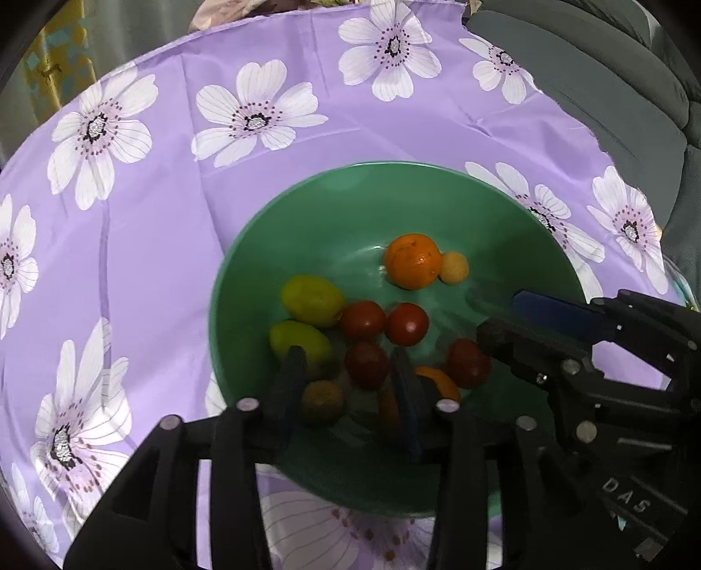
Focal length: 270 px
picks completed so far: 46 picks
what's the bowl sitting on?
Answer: It's on a light purple cloth with white flowers.
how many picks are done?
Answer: 46 picks are done so far.
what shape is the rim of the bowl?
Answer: The bowl's rim is round.
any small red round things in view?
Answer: Yes, there are several.
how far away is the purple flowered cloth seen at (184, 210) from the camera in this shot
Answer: 0.259 meters
